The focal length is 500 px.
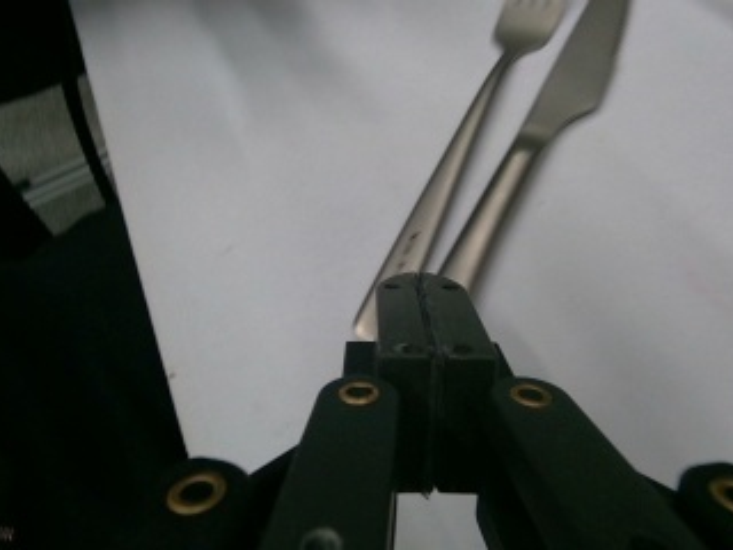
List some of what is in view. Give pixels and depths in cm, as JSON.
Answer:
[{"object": "fork", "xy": [454, 161], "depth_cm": 17.1}]

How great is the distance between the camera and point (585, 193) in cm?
15.9

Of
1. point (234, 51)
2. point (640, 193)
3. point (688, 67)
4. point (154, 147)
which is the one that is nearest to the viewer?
point (640, 193)

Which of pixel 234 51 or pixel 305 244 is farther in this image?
pixel 234 51

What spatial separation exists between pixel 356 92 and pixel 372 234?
0.070 meters

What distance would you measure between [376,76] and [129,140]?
109mm

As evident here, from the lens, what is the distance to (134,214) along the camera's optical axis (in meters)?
0.191

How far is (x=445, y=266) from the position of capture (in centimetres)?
15.4

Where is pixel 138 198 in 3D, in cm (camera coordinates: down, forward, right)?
(-3.0, 19.6, -9.0)

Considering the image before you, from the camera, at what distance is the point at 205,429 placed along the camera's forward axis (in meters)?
0.145

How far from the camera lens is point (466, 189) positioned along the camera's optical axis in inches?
6.59

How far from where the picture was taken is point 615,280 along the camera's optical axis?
0.144 metres

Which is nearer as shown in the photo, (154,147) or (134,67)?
(154,147)

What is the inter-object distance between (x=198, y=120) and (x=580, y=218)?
0.514ft

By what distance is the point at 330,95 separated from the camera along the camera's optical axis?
204 millimetres

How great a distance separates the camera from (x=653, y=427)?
12.4 centimetres

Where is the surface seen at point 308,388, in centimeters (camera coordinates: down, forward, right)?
(3.3, 14.5, -1.7)

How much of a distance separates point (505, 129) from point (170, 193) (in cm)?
12.8
